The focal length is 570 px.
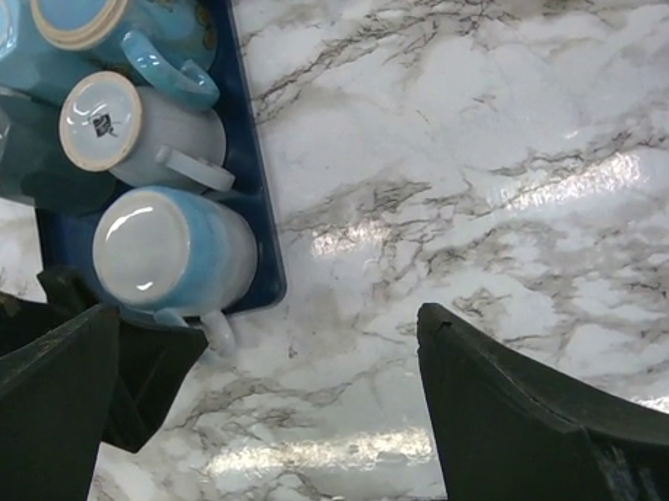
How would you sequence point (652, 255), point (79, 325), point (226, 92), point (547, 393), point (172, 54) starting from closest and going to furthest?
point (547, 393) < point (79, 325) < point (652, 255) < point (172, 54) < point (226, 92)

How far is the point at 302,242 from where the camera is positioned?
1.380ft

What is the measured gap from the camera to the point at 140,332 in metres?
0.295

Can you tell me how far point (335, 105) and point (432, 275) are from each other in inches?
5.54

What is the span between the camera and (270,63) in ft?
1.423

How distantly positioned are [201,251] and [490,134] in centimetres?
20.4

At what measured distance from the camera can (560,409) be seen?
0.081 m

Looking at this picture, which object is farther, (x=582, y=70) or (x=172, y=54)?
(x=172, y=54)

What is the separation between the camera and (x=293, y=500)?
416mm

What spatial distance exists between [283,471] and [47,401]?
34.4 cm

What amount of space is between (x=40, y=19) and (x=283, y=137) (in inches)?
7.20

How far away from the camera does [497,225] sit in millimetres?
382

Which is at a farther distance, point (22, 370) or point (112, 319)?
point (112, 319)

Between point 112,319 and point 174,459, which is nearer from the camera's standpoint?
point 112,319

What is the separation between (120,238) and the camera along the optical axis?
14.10 inches

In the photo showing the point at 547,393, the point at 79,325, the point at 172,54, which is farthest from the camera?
the point at 172,54

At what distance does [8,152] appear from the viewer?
370 mm

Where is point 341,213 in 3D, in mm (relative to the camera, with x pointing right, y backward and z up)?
(5, -413, 27)

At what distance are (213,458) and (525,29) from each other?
14.89 inches

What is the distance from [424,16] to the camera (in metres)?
0.401

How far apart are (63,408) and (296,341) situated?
313 millimetres

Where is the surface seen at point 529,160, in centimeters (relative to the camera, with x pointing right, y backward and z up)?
(12.5, -37.8, 5.8)

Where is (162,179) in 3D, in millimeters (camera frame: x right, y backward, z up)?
(-123, -401, 51)
